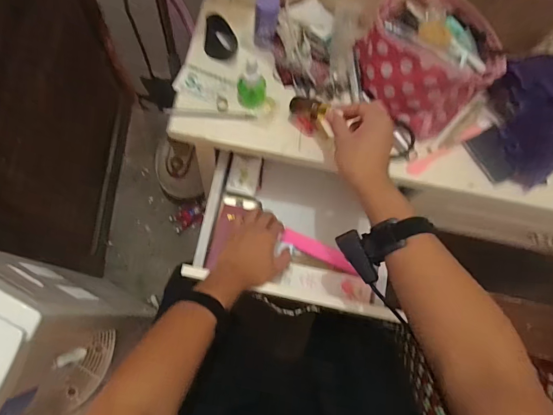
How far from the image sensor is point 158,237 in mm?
1193

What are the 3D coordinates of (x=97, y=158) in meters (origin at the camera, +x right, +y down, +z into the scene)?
(-0.589, -0.157, 1.088)

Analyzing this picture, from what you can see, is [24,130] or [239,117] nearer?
[239,117]

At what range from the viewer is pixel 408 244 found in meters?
0.392

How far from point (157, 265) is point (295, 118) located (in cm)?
83.1

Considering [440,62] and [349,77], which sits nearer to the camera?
[440,62]

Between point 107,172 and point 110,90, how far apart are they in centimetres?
27.6

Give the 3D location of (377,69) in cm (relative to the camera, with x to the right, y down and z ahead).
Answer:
(13.7, -19.0, 52.0)

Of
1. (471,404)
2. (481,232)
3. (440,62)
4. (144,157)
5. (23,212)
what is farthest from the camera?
(144,157)

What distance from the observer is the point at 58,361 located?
0.478 metres

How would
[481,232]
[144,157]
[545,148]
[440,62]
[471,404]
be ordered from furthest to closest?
[144,157]
[481,232]
[545,148]
[440,62]
[471,404]

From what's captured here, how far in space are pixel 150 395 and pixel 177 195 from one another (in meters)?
0.983

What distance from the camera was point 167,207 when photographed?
1205 mm

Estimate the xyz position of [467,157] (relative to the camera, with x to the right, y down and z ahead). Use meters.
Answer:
(0.284, -0.072, 0.565)

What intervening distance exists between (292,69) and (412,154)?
0.744 feet

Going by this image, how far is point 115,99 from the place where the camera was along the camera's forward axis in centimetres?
118.3

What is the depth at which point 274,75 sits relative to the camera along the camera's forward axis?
0.573 metres

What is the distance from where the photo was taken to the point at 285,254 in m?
0.565

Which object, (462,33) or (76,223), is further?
(76,223)

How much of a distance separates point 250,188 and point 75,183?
0.656 meters

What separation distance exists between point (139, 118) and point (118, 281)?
600mm

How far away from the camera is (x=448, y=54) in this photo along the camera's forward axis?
49.9 cm

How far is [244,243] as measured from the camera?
0.501 meters
